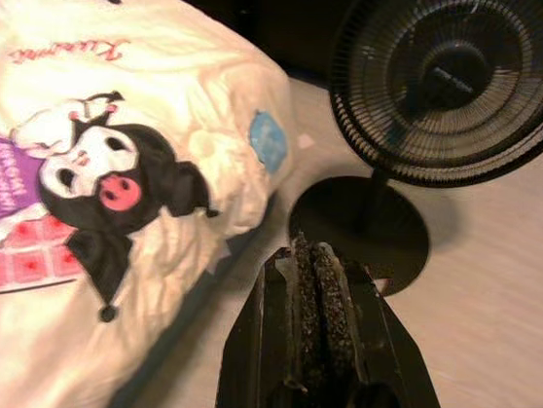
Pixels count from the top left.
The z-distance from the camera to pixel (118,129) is 0.469 meters.
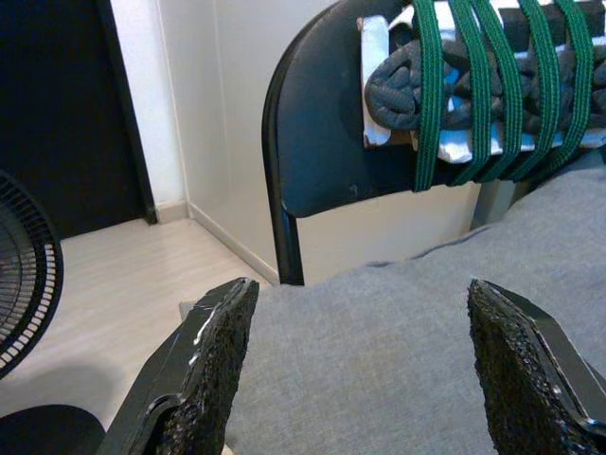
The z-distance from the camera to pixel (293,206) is 0.302 meters.
